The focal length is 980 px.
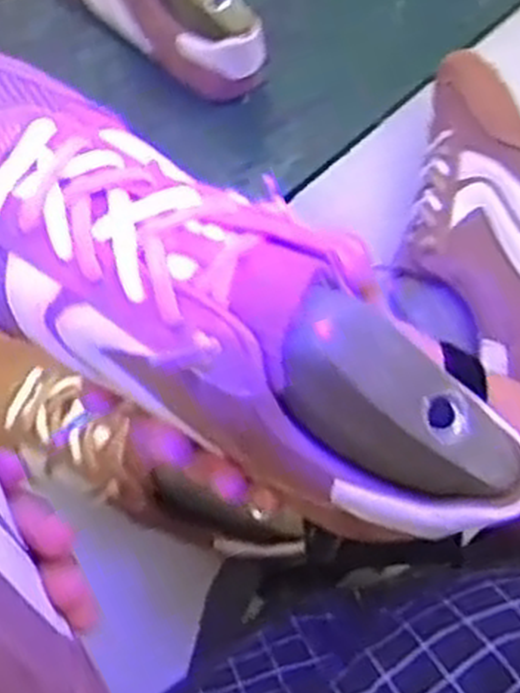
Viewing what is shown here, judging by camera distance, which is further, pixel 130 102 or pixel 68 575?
pixel 130 102

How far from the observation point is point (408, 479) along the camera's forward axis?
1.106 ft

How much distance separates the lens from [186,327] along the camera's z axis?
0.294 meters

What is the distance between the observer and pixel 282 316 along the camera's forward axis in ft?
0.971

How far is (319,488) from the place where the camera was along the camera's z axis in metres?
0.341

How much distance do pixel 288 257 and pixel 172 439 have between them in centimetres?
8.4

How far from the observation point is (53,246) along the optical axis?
303 millimetres

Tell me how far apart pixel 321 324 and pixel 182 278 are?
4.4cm

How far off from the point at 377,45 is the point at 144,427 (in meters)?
0.594

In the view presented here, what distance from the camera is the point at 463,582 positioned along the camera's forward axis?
0.353 metres

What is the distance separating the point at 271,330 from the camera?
29.4 centimetres

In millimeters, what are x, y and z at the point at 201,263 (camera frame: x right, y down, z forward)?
(-18, -26, 301)

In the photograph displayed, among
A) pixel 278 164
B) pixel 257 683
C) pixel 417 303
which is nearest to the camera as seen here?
pixel 257 683

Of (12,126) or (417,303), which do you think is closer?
(12,126)

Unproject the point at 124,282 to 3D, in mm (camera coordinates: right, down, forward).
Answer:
(-42, -20, 299)

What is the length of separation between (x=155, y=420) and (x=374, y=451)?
7.5 centimetres

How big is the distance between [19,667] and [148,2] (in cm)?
57.7

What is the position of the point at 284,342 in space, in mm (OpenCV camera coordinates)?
(7, -2, 297)

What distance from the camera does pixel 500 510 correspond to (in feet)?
1.113

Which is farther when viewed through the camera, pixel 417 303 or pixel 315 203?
pixel 315 203

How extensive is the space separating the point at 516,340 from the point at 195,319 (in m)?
0.386

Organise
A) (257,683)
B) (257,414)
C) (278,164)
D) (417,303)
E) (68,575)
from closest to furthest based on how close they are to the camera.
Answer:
(257,414) → (68,575) → (257,683) → (417,303) → (278,164)

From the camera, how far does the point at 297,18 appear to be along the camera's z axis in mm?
821
